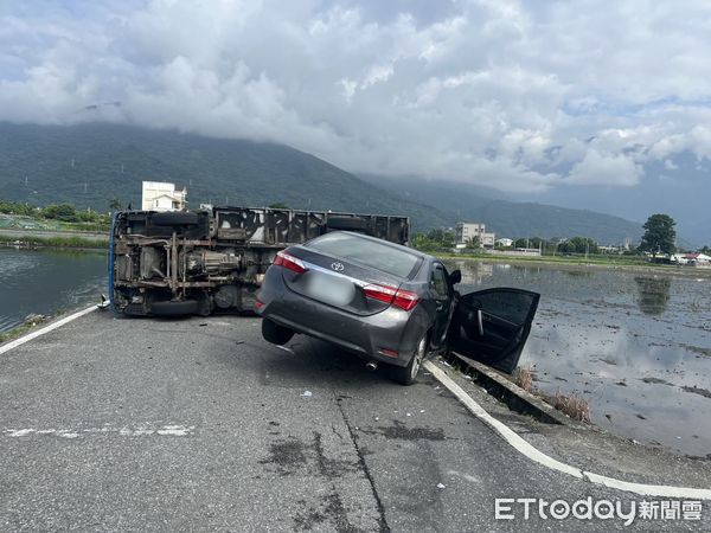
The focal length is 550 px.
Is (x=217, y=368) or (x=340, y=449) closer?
(x=340, y=449)

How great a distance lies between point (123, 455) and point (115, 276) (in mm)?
6040

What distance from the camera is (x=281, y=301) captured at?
5672mm

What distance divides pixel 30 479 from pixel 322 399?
2.58m

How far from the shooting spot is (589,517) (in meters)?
3.28

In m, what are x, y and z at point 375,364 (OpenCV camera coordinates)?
(0.20, 0.99, 5.62)

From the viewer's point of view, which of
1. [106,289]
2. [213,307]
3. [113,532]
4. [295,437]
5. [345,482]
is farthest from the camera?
[106,289]

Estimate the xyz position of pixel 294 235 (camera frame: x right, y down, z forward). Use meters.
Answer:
(-1.18, -0.61, 10.72)

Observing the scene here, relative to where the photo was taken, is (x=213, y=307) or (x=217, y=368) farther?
(x=213, y=307)

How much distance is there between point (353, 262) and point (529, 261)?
75043mm

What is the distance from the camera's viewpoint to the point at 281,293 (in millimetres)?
5699

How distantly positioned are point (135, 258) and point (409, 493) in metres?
6.95

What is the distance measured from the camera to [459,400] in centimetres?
560

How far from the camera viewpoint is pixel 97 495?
312 centimetres

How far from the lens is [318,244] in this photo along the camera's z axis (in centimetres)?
616

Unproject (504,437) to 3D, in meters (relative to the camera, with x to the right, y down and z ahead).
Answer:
(1.21, 1.40, 4.51)

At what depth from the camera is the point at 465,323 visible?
7844 mm

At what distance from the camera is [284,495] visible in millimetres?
3244

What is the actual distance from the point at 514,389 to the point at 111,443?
444cm

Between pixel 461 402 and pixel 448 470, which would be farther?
pixel 461 402

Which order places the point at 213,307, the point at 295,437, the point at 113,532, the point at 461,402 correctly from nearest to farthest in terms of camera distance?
the point at 113,532 → the point at 295,437 → the point at 461,402 → the point at 213,307

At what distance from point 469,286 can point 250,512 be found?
24920 millimetres

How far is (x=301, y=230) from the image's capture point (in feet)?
35.4
